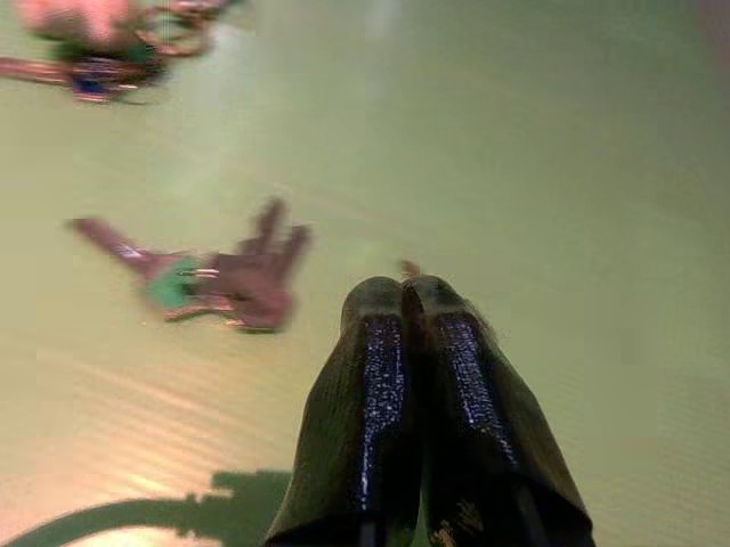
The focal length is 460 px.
Prompt: What's the z-distance of point (445, 407) from the camera?
Response: The depth is 64 mm.

Prompt: Which has the larger distance to the camera, point (329, 262) or point (217, 312)?
Response: Point (329, 262) is further away.

Prompt: Which is farther out, the keys near (217, 280) or point (170, 424)?
Response: My answer is the keys near (217, 280).

Prompt: Less than 100 mm from the camera: is that where point (15, 245) is?
Response: No

Prompt: Estimate the distance from the camera to point (295, 239).
Response: Roughly 166 mm from the viewpoint.

Prompt: Camera distance of point (306, 427)?
Response: That's 66 mm.

